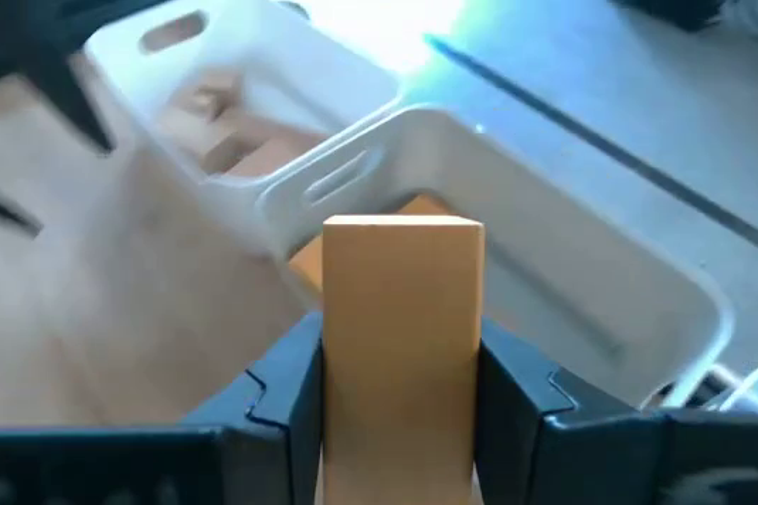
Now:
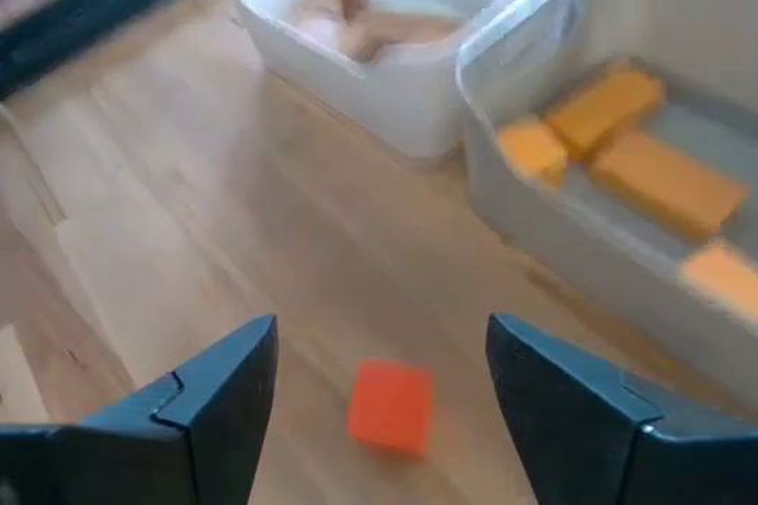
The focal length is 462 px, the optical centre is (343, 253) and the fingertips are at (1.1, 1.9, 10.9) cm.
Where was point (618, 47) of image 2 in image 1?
[419, 180]
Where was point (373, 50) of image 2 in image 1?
[231, 156]
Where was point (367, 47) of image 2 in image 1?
[225, 152]
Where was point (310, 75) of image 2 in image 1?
[171, 166]
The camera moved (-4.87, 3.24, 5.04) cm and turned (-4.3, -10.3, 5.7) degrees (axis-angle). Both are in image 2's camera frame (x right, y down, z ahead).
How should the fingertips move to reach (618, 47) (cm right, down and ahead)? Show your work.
Same point in image 1: (419, 180)
Lens distortion: small
With the camera's turn undone = (419, 180) rotated by (4.3, 10.3, -5.7) degrees = (500, 128)
Disparity in x = 500 - 618 = -118 px
Pixels from centre = 500 - 343 = 157 px
Depth = (focal length · move right - pixels from centre · move ahead) / disparity = (462 · (-4.87) - 157 · 5.04) / (-118) = (-2249.94 - 791.28) / (-118) = -3041.22 / (-118) = 25.8 cm
Right of the camera ≈ 15.6 cm
Down from the camera ≈ -11.7 cm
From the fingertips = (right, down, depth) - fingertips = (15.6, -11.7, 25.8) - (1.1, 1.9, 10.9) = (14.5, -13.6, 14.9) cm
Between the fingers? no
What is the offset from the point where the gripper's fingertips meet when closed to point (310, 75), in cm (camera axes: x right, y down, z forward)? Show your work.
Same point in image 1: (171, 166)
Lens distortion: small
With the camera's turn undone = (171, 166) rotated by (4.3, 10.3, -5.7) degrees = (250, 148)
Disparity in y = 148 - 75 = 73 px
Pixels from centre = 148 - 253 = -105 px
Depth = (focal length · move down - pixels from centre · move ahead) / disparity = (462 · 3.24 - (-105) · 5.04) / 73 = (1496.88 - (-529.2)) / 73 = 2026.08 / 73 = 27.8 cm
Right of the camera = (x - centre x) · depth / focal length = (310 - 343) · 27.8 / 462 = -2.0 cm
Down from the camera = (y - centre y) · depth / focal length = (75 - 253) · 27.8 / 462 = -10.7 cm
From the fingertips = (right, down, depth) - fingertips = (-2.0, -10.7, 27.8) - (1.1, 1.9, 10.9) = (-3.1, -12.6, 16.9) cm
Between the fingers? no
